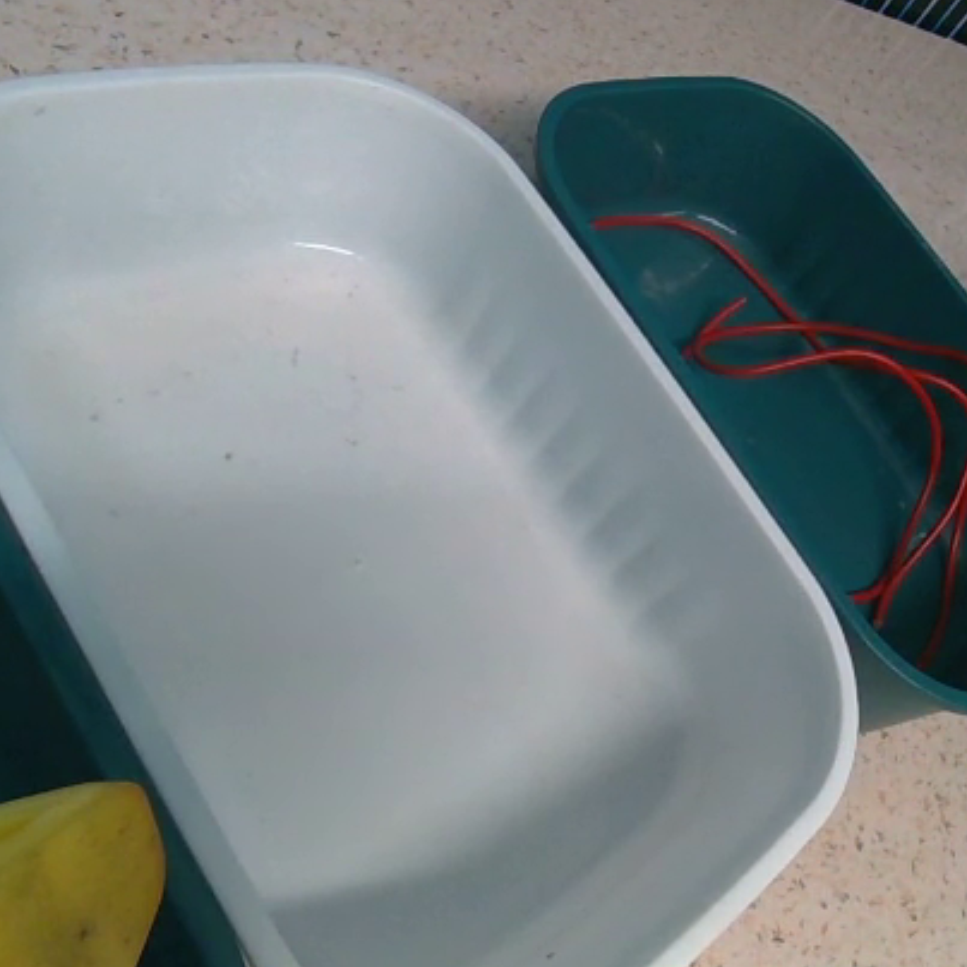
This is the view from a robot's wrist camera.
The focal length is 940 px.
### If I add a logo on one half, which half makes it overlap the part of the white bin at <320, 548>, left or right?
(A) right (B) left
(B) left

### Would a gripper starting at the right edge of the image have less or more risk of hitting the white bin at <320, 548> than one at the left edge?
(A) more (B) less
(B) less

